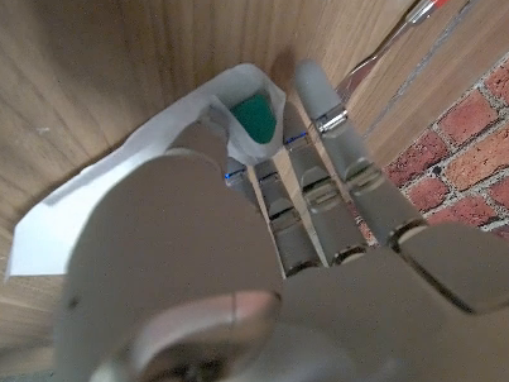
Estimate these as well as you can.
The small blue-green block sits 13.1 centimetres from the camera.
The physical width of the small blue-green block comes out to 1.5 centimetres.
